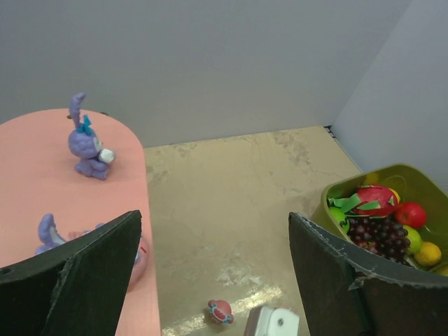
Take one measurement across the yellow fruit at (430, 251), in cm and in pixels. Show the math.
Physical size ≈ 6.4 cm
Edges: (421, 264), (436, 245)
Size in pixels = √((436 - 421)² + (264 - 245)²) = 24 px
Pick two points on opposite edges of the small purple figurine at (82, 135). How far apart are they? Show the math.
Physical size ≈ 8.1 cm
Edges: (69, 109), (104, 179)
Size in pixels = √((104 - 69)² + (179 - 109)²) = 78 px
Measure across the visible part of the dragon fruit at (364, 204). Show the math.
Physical size ≈ 7.9 cm
Edges: (364, 185), (364, 215)
Size in pixels = 215 - 185 = 30 px
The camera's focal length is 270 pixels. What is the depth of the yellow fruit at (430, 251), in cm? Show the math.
Depth = focal length × physical size / size in pixels = 270 × 6.4 / 24 = 72.0 cm
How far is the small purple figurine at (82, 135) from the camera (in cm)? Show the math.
Depth = focal length × physical size / size in pixels = 270 × 8.1 / 78 = 28.0 cm
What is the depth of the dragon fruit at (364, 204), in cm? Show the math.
Depth = focal length × physical size / size in pixels = 270 × 7.9 / 30 = 71.1 cm
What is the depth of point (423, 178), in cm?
74.8
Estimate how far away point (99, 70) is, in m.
0.596
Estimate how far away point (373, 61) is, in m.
0.908
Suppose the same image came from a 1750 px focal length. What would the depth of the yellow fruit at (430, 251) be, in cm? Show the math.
Depth = focal length × physical size / size in pixels = 1750 × 6.4 / 24 = 466.7 cm
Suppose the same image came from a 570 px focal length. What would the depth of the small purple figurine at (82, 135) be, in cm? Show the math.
Depth = focal length × physical size / size in pixels = 570 × 8.1 / 78 = 59.2 cm
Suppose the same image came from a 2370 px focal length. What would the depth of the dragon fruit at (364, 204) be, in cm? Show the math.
Depth = focal length × physical size / size in pixels = 2370 × 7.9 / 30 = 624.1 cm
